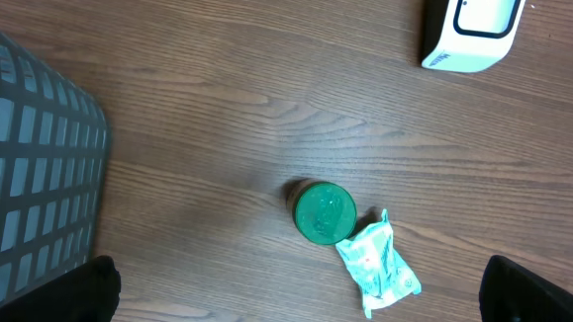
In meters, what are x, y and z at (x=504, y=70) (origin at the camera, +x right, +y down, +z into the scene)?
(0.301, -0.125, 0.447)

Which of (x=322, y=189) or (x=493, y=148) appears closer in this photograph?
(x=322, y=189)

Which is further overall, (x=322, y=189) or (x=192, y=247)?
(x=192, y=247)

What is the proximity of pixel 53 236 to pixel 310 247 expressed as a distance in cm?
27.9

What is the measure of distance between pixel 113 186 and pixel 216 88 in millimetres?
178

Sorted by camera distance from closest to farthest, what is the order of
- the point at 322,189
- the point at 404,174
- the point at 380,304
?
the point at 322,189 < the point at 380,304 < the point at 404,174

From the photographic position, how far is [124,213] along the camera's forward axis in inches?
15.65

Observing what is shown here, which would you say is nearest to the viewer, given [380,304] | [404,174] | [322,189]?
[322,189]

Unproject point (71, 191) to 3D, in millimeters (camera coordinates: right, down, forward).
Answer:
(-196, 27, 287)

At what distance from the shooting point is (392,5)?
17.07 inches

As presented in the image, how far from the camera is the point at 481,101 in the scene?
0.443 meters

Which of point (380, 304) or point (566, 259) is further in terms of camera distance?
point (566, 259)

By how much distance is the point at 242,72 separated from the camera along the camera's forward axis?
41.4cm

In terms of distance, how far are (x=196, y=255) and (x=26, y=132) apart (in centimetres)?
24.8

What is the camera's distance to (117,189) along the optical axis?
0.397m

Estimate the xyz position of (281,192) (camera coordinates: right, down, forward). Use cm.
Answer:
(-0.7, 4.0, 41.6)

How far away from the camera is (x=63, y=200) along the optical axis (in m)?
0.274

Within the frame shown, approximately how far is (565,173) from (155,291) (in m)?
0.579

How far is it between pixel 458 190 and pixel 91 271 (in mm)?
456

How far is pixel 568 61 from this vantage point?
1.497 feet

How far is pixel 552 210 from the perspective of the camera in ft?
1.480

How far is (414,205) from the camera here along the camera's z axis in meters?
0.432

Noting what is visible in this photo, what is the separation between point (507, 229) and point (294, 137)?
0.321m
